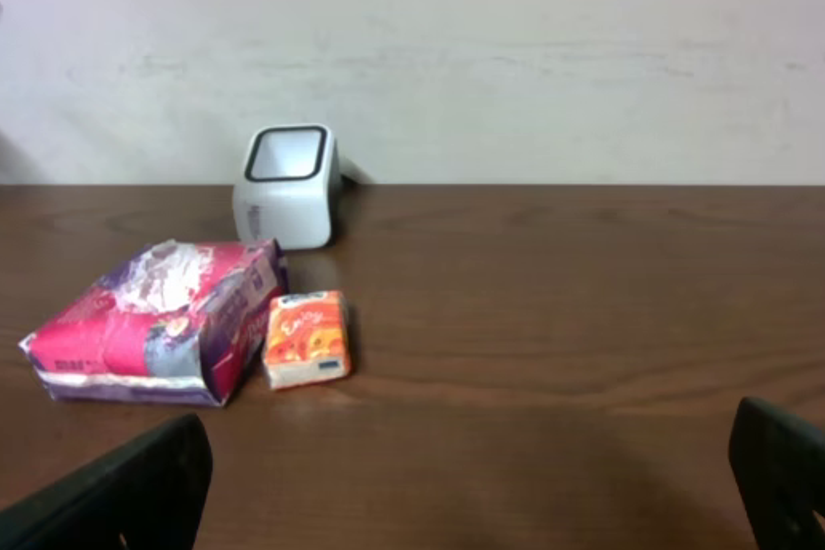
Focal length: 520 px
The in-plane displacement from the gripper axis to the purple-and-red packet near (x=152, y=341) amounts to 0.178 m left and 0.093 m down.
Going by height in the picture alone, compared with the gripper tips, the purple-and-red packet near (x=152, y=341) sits higher.
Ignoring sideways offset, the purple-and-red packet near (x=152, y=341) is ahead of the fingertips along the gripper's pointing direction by 0.180 m.
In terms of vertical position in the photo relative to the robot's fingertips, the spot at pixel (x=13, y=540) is further down.
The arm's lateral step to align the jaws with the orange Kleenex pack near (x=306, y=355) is 0.097 m left.
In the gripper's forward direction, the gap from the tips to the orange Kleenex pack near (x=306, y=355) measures 0.199 m.
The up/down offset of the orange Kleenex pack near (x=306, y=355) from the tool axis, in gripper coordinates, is 0.115 m down.
